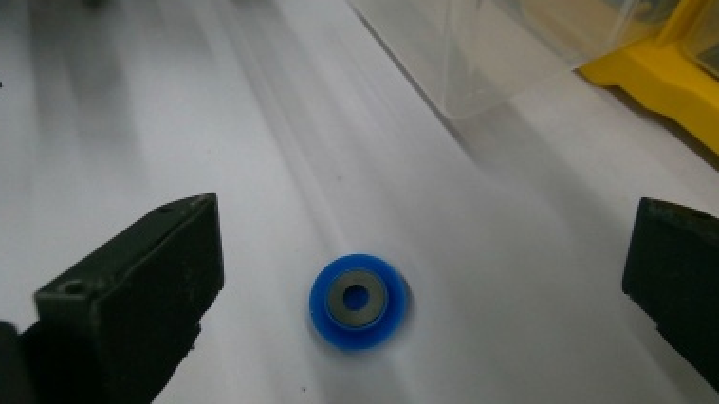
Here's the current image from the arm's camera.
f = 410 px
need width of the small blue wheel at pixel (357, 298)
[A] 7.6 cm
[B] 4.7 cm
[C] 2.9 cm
C
